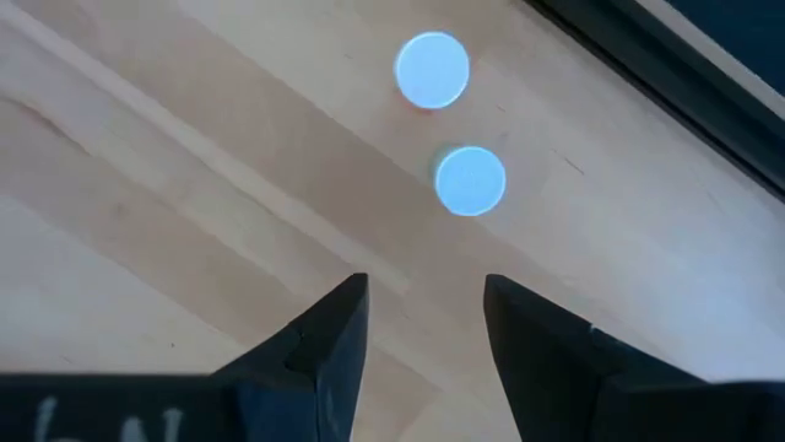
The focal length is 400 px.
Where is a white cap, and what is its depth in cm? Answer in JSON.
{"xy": [432, 62], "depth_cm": 13.9}
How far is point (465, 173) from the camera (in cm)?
14.8
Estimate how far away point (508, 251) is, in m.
0.21
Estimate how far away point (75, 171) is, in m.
0.22
